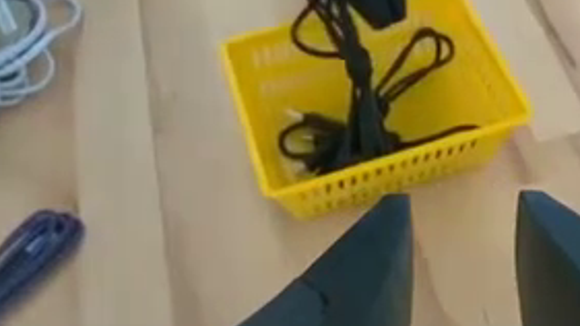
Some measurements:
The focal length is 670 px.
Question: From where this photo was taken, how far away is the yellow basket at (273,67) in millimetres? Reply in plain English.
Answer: 421mm, roughly.

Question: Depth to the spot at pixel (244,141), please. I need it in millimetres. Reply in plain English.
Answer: Looks like 430mm.

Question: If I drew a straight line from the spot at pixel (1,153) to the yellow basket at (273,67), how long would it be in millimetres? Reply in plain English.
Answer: I'd say 174mm.

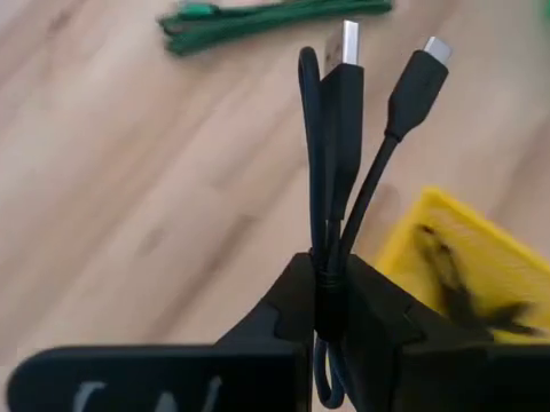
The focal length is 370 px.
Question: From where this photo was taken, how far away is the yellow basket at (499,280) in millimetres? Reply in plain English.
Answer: 229mm, roughly.

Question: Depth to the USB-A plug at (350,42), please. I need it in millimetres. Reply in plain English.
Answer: Looks like 95mm.

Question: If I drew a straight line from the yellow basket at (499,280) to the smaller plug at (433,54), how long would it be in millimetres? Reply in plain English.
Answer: I'd say 191mm.

